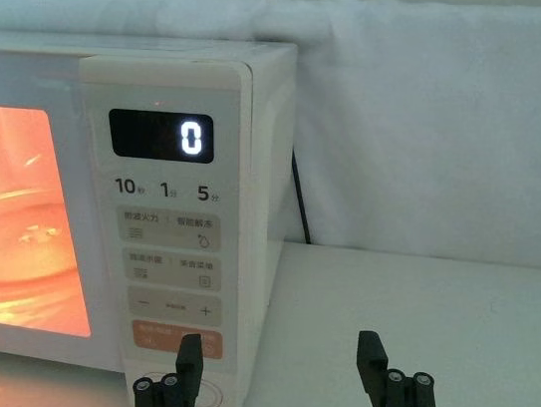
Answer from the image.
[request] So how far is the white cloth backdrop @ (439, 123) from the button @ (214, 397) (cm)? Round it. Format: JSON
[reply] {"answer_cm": 37}
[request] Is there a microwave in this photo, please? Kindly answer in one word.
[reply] Yes
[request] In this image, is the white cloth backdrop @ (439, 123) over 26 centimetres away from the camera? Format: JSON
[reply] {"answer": true}
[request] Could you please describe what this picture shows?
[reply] A white microwave with a lit interior and a digital display stands on a white surface in front of a pale cloth backdrop, with two black gripper fingers at the bottom edge.
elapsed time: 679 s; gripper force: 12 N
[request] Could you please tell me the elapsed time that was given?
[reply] 679 s
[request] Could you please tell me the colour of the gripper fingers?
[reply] Black
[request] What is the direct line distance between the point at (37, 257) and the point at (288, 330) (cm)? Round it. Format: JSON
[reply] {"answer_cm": 26}
